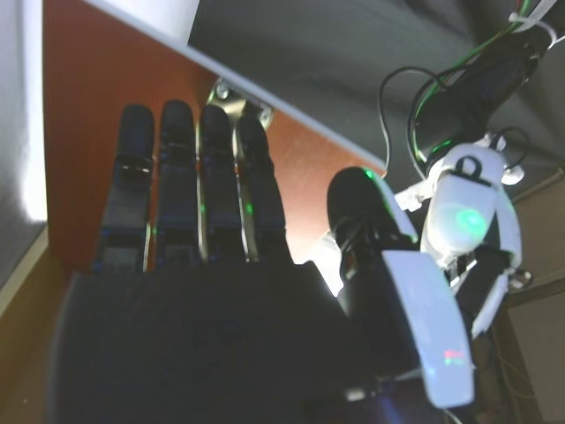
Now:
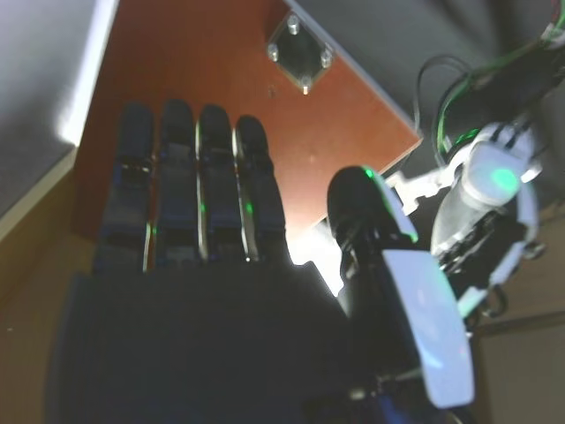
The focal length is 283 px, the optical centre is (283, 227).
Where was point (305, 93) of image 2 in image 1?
hidden
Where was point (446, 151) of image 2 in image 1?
[423, 161]
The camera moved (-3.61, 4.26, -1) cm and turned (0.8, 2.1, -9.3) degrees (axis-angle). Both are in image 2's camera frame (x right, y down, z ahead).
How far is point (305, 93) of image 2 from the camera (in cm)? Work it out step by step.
Match in image 1: hidden, so can't triangulate
Depth by eye ≈ 21.1 cm
